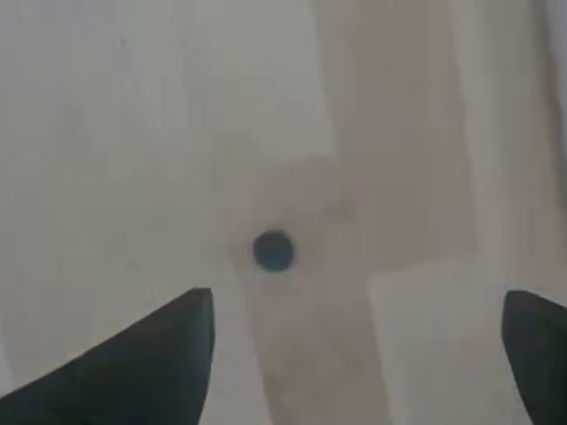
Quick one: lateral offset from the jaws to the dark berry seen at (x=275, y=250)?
left: 0.8 inches
